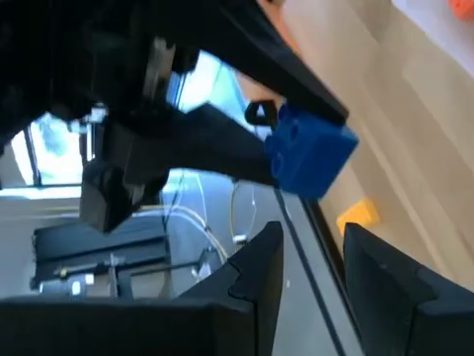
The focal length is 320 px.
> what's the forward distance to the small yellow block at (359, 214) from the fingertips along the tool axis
312 mm
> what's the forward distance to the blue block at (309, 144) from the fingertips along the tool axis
25 mm
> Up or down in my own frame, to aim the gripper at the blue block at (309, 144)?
up
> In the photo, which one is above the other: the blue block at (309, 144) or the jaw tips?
the blue block at (309, 144)
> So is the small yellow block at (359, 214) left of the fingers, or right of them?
right
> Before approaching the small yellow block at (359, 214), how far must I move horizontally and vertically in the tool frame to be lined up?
94 mm to the right, 141 mm down
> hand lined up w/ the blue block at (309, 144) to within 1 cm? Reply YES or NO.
NO
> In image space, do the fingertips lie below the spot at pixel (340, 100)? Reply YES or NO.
YES
